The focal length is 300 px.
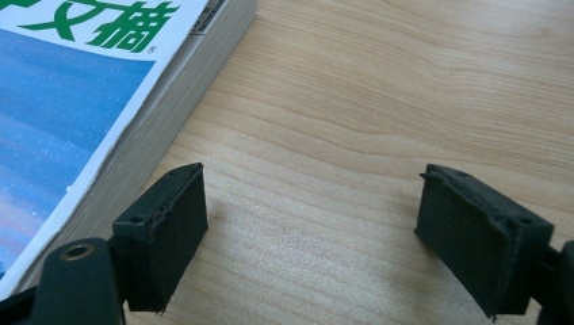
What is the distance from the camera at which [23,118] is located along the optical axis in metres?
0.104

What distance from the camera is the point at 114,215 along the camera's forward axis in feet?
0.329

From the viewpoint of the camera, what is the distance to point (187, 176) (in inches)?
3.13

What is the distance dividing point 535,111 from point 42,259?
0.188 meters

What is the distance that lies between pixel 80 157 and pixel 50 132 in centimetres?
1.8

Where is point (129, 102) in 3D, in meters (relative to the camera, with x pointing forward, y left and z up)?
(0.102, 0.055, 0.021)

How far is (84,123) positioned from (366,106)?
0.358ft

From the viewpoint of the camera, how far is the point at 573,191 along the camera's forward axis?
10.9cm

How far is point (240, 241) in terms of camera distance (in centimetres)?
10.2

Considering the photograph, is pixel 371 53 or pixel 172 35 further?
pixel 371 53

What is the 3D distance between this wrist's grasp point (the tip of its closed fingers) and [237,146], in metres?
0.033

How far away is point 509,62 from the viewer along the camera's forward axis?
142 millimetres

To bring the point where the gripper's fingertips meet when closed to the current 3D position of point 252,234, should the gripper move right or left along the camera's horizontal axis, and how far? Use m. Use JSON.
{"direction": "left", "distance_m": 0.021}

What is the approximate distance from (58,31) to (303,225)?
0.437 ft

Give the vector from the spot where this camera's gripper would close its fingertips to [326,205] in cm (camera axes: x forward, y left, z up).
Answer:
(-0.4, -0.6, -0.9)

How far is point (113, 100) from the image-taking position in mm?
103

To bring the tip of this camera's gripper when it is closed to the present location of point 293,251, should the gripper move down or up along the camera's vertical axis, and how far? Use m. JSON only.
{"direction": "down", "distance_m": 0.024}

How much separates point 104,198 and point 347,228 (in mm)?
81

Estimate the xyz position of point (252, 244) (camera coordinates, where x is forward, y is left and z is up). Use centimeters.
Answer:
(10.1, 1.2, -2.8)

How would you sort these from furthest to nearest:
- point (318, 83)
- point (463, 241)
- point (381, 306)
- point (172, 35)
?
point (318, 83) → point (172, 35) → point (381, 306) → point (463, 241)

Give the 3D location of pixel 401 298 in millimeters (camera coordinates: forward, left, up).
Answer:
(92, -36, -43)

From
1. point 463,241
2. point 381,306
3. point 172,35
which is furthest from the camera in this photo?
point 172,35

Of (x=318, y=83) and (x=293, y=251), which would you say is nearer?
(x=293, y=251)

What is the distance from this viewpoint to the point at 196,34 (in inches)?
4.73

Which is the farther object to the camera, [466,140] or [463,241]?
[466,140]

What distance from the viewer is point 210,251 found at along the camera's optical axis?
100 millimetres
